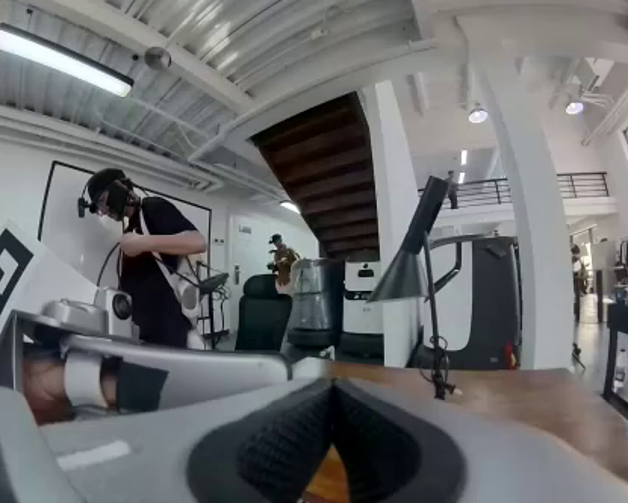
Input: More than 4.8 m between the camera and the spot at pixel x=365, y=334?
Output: no
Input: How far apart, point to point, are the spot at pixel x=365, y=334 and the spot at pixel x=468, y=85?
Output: ~6.38 m
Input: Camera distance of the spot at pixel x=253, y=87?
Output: ~1.98 m
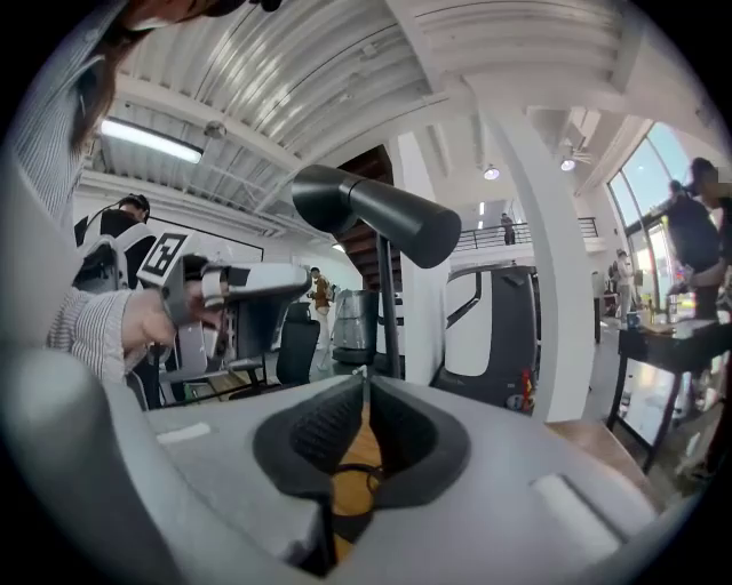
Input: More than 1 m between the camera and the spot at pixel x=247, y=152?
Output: yes
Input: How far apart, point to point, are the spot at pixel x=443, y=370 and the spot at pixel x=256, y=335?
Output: ~1.53 m
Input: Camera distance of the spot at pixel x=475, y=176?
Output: ~4.91 m
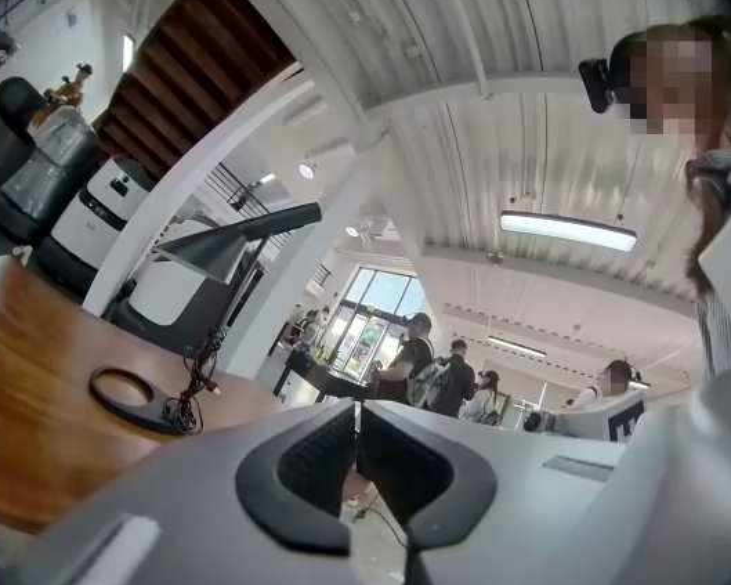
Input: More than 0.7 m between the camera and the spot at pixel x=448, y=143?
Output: yes
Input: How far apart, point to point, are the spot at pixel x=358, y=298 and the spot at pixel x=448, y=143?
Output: ~5.95 m
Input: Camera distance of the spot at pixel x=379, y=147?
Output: ~1.69 m
